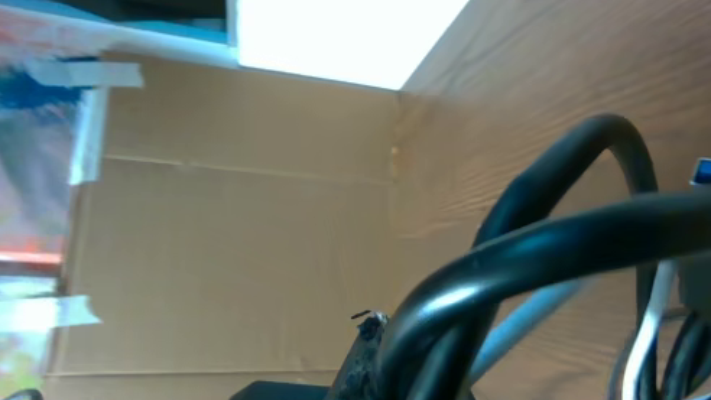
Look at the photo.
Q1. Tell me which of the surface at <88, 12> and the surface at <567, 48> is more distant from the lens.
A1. surface at <88, 12>

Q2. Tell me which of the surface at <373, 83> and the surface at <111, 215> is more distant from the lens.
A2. surface at <373, 83>

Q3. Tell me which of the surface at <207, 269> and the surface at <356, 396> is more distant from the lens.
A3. surface at <207, 269>

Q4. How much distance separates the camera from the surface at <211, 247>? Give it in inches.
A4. 35.9

